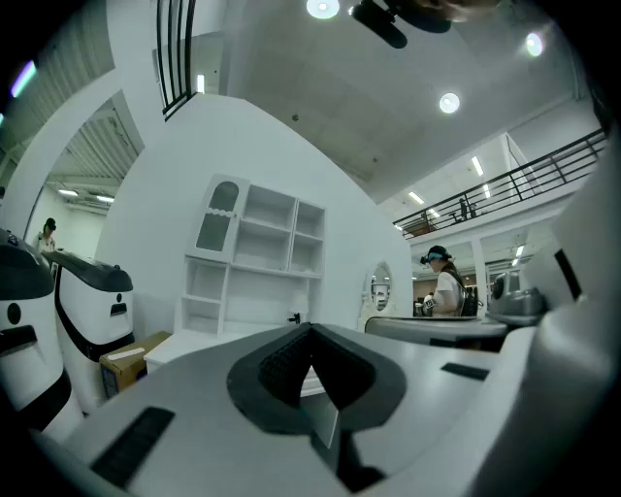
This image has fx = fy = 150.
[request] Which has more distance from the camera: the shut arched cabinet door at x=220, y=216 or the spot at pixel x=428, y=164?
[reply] The spot at pixel x=428, y=164
